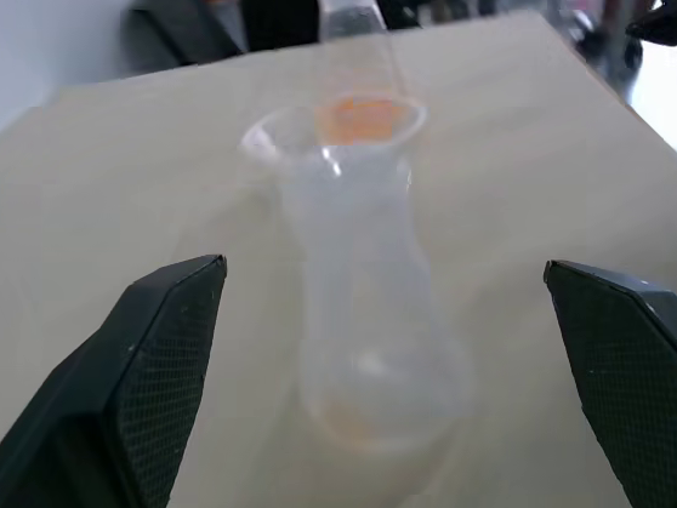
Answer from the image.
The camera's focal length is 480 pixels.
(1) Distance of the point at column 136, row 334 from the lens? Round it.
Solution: About 7 centimeters.
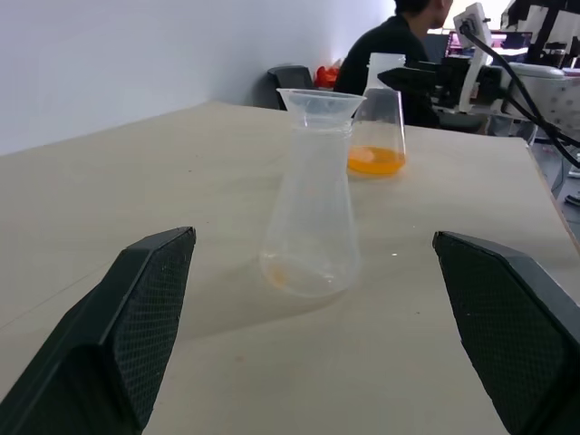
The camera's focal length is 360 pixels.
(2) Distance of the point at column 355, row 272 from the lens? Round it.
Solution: About 29 centimeters.
